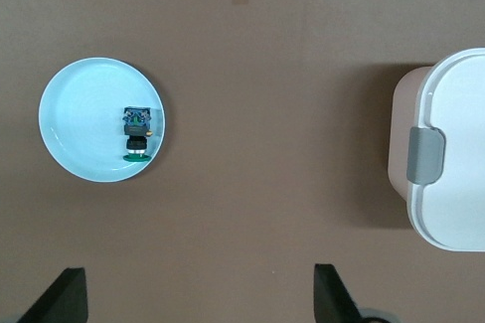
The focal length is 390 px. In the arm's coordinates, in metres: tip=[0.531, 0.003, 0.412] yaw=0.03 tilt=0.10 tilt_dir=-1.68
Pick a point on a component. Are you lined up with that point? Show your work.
Component: pixel (137, 130)
Spot straight below the gripper: (223, 117)
Error right in the picture ~ -0.121 m
Error up in the picture ~ -0.012 m
Picture right, in the arm's axes = (cos(yaw), sin(yaw)) = (cos(0.03), sin(0.03)) = (1.000, 0.030)
Picture up, in the arm's axes = (-sin(yaw), cos(yaw)) = (-0.030, 1.000)
Move = error right * picture right + error up * picture up = -0.121 * (1.000, 0.030) + (-0.012) * (-0.030, 1.000) = (-0.121, -0.016) m
New position = tip + move = (0.531, 0.003) + (-0.121, -0.016) = (0.410, -0.013) m
Length of the move = sqrt((-0.121)**2 + (-0.016)**2) = 0.122 m
Lined up (within 0.02 m)? 0.122 >= 0.02, so no
